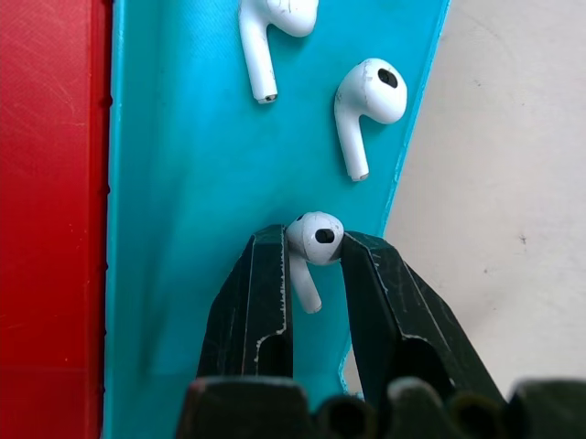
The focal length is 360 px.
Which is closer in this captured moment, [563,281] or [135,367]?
[135,367]

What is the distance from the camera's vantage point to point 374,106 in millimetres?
98

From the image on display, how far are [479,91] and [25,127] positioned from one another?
0.127 metres

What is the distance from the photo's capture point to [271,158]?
105 mm

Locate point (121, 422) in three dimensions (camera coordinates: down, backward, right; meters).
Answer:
(0.051, -0.090, -0.042)

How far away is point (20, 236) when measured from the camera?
0.087 meters

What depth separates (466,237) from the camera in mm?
134

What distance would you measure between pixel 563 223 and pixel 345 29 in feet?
0.379

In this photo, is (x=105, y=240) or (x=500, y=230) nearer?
(x=105, y=240)

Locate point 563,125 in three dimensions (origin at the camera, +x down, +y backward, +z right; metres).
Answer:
(-0.033, -0.126, 0.097)

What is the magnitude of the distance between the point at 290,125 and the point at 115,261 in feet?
0.190

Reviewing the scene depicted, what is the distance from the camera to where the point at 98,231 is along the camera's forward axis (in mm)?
76

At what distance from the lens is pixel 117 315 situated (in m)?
0.080

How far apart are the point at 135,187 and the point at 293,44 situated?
55mm

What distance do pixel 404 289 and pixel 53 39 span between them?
9.3 cm

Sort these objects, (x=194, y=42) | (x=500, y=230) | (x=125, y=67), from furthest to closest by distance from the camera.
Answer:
(x=500, y=230), (x=194, y=42), (x=125, y=67)

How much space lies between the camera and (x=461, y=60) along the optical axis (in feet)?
0.361

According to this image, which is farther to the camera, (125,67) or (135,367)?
(135,367)

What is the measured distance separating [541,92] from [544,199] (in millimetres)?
40

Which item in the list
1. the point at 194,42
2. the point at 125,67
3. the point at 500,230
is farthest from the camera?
the point at 500,230

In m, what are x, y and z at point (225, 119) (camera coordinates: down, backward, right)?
(-0.027, -0.098, -0.017)

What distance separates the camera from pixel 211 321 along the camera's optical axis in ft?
0.216

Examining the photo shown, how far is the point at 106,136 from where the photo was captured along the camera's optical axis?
2.87 inches
